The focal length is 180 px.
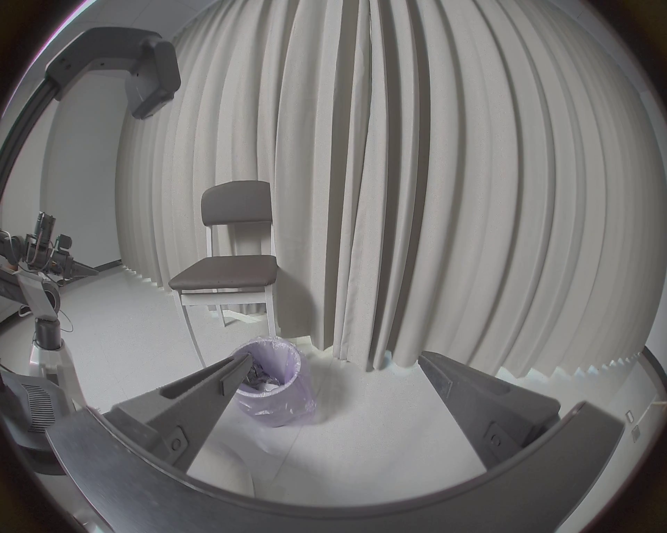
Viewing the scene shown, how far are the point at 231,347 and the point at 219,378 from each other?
943mm

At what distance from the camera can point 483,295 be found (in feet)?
1.656

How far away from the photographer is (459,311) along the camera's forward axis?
57.1cm

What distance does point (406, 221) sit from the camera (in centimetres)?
52.8

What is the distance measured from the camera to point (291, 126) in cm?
58.7

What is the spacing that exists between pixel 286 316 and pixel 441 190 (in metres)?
0.825

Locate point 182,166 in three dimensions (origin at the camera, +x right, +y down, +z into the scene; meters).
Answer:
(-0.938, -0.629, 0.828)

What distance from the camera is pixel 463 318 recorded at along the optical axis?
56.2cm

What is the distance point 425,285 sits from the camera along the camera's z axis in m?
0.593

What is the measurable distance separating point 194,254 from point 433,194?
4.445 ft

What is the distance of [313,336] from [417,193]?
0.756 meters

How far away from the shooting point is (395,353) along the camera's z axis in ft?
2.406

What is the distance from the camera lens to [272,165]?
69.2cm

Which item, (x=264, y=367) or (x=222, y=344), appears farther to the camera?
(x=222, y=344)

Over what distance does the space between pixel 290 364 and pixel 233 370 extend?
51.5 centimetres

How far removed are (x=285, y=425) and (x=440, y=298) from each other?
708 millimetres

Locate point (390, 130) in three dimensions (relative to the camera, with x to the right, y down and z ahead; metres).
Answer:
(0.193, -0.455, 0.497)

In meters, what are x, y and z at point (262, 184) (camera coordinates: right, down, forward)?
(-0.337, -0.393, 0.776)

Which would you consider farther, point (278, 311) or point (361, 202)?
point (278, 311)

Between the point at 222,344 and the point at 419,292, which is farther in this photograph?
the point at 222,344

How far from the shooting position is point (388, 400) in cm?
58.3
